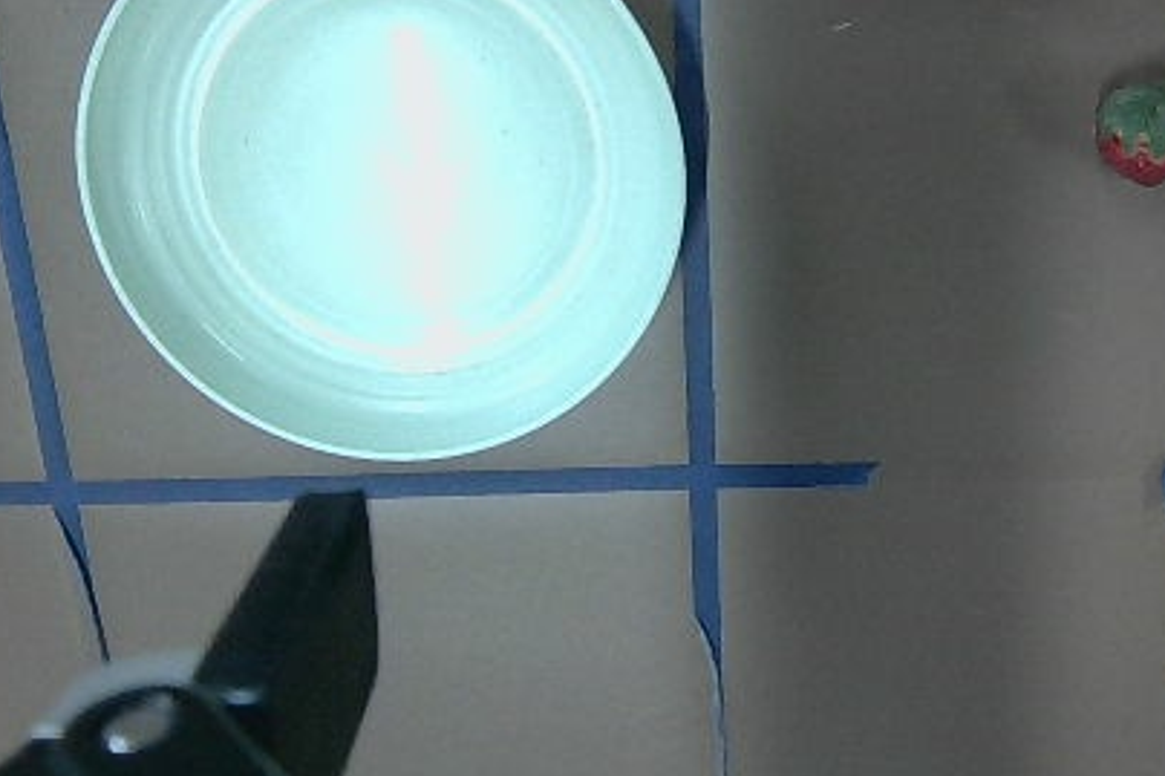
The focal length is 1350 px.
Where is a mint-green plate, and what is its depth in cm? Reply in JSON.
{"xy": [382, 171], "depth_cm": 45.8}
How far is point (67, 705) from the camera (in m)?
0.53
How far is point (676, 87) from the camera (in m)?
0.45
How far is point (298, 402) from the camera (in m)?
0.47
